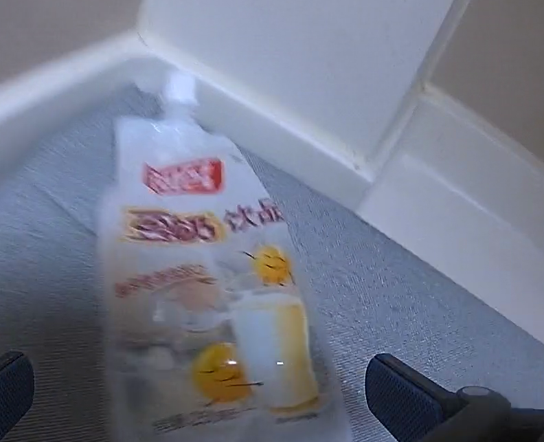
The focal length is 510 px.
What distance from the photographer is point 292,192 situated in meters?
0.248

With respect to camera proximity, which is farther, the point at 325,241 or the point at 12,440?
the point at 325,241

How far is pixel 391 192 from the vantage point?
0.338 m

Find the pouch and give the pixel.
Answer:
(215, 306)

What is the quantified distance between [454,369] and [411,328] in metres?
0.028

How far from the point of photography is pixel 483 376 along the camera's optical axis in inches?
8.71

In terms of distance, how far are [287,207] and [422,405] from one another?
14.1 centimetres

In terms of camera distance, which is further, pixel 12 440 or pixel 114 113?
pixel 114 113

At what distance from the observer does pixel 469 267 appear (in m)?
0.303

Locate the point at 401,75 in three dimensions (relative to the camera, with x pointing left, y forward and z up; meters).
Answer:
(-0.060, 0.226, 0.066)

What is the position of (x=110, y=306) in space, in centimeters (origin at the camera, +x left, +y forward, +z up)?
(5.7, 17.7, -3.0)

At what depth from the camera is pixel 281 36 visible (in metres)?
0.235

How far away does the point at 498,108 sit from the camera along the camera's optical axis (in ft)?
1.113

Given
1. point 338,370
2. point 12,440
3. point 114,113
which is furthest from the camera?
point 114,113

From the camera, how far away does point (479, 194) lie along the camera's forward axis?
0.361 metres

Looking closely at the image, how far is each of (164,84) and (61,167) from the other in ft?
0.243

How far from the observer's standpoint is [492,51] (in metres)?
0.322

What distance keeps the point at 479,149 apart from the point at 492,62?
0.062 meters
